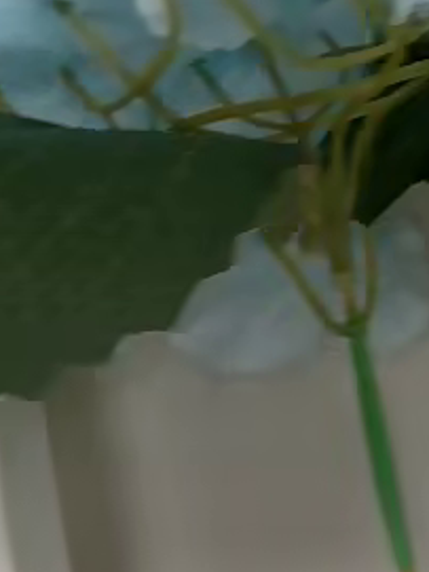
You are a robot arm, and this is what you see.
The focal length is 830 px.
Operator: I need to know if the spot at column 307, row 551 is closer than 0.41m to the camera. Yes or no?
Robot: Yes
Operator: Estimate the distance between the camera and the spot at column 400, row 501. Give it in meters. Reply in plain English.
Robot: 0.197m from the camera.
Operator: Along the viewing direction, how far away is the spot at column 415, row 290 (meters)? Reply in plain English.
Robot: It's roughly 0.201m from the lens.
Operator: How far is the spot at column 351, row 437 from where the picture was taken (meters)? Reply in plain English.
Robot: Roughly 0.200m from the viewpoint.
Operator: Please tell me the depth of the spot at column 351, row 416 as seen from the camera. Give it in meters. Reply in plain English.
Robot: About 0.200m.
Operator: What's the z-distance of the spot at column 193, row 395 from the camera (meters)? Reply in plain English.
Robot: Looks like 0.206m.
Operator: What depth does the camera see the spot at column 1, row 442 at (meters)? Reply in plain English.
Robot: Roughly 0.179m from the viewpoint.
